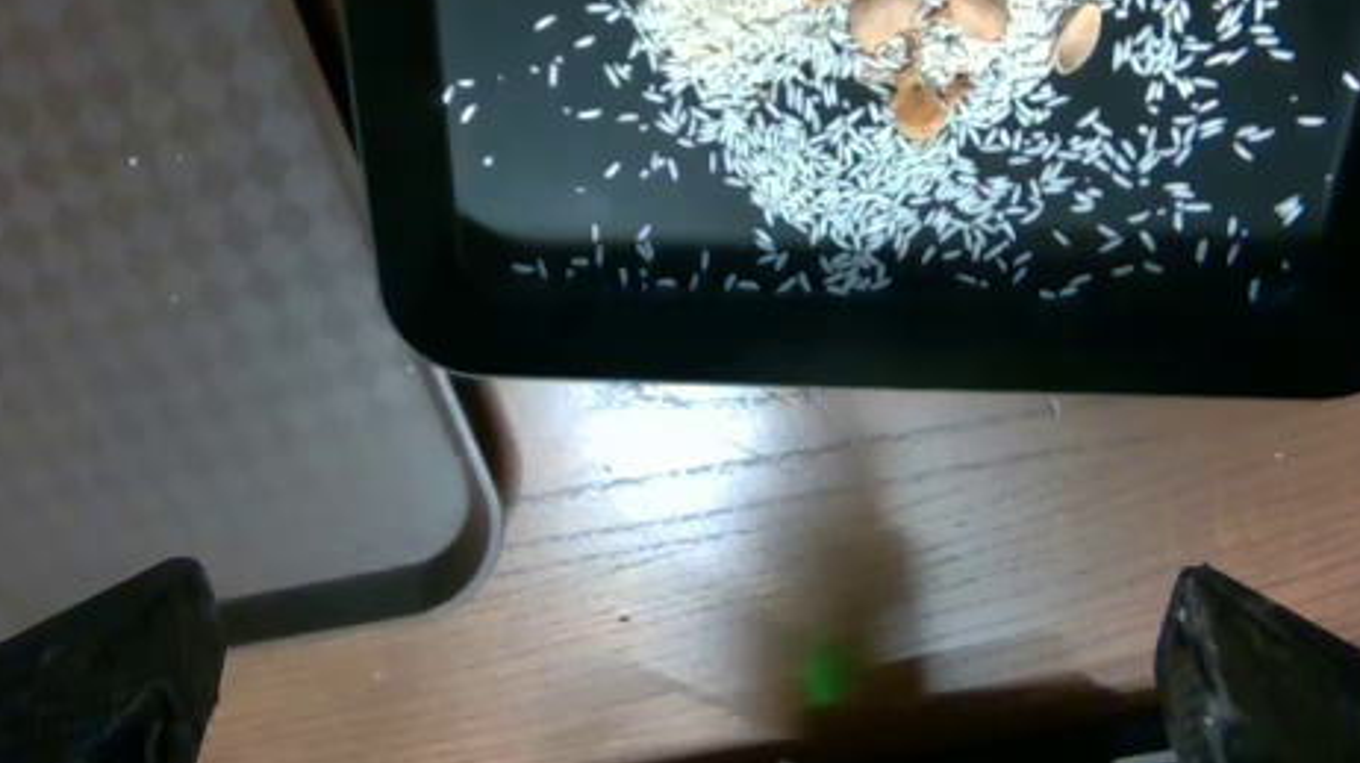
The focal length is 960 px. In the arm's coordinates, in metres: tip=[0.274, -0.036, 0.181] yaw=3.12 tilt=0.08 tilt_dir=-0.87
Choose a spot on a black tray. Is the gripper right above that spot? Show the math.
Black tray: at (493, 198)
Spot straight below the gripper: (717, 180)
Gap right in the image ≈ -0.066 m
Gap up in the image ≈ -0.007 m
Image right, in the arm's axes = (cos(yaw), sin(yaw)) = (cos(3.12), sin(3.12)) = (-1.000, 0.022)
Image up, in the arm's axes = (-sin(yaw), cos(yaw)) = (-0.022, -1.000)
Move = gap right × image right + gap up × image up = -0.066 × (-1.000, 0.022) + (-0.007) × (-0.022, -1.000) = (0.066, 0.006) m
Goal = tip + move = (0.274, -0.036) + (0.066, 0.006) = (0.340, -0.030) m
Distance to move = √(0.066² + 0.006²) = 0.066 m
Lined up (within 0.02 m)? 0.066 ≥ 0.02, so no
